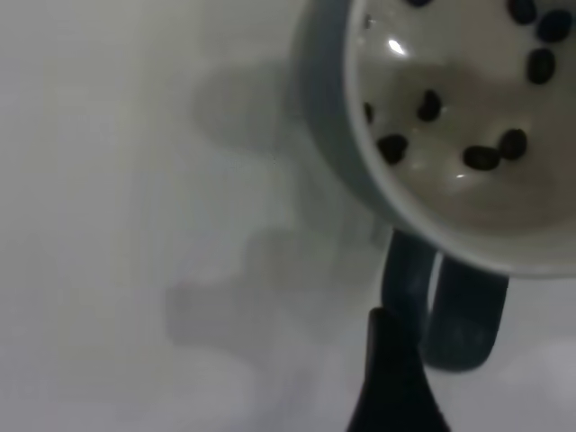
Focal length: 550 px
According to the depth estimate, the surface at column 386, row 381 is 9.5 cm from the camera.
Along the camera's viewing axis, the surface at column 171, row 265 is 20.9 cm out.
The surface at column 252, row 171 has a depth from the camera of 20.0 cm.
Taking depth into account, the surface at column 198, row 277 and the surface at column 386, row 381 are 12.6 cm apart.
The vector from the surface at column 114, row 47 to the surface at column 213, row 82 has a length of 3.6 cm.
